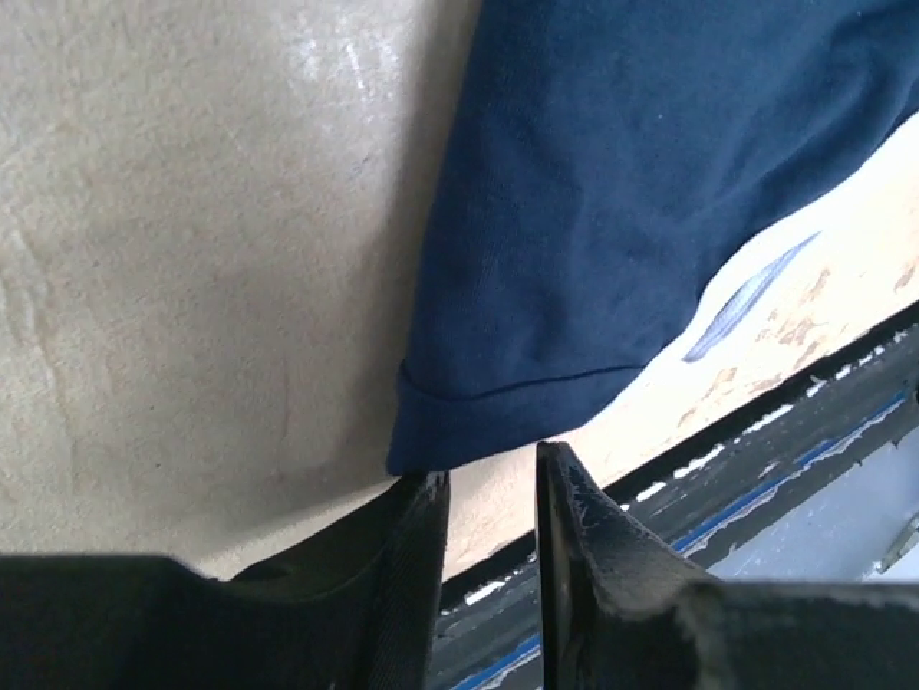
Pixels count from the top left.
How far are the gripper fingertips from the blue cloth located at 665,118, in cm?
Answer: 8.2
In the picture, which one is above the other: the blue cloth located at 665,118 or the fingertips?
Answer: the blue cloth located at 665,118
